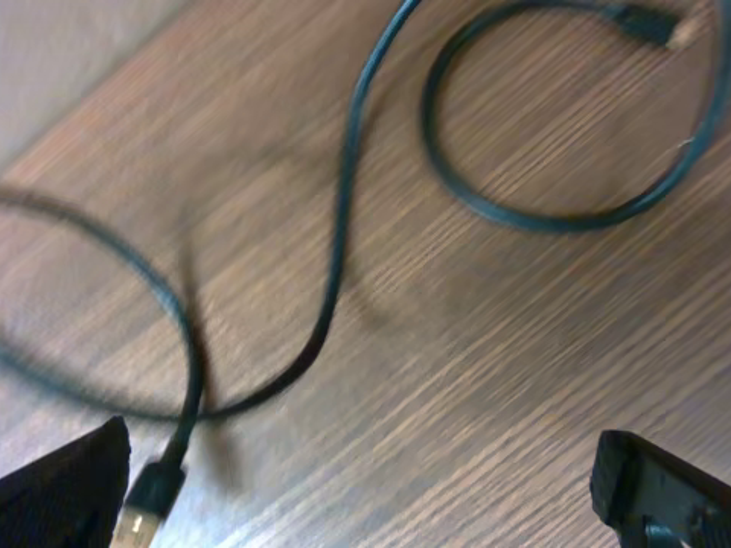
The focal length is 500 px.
Test item: indicate whether the small plug @ (154, 492) is located left or right of the gripper. left
Along the line the hand is pointing, how far ahead of the fingertips does the small plug @ (154, 492) lie in cm? 5.4
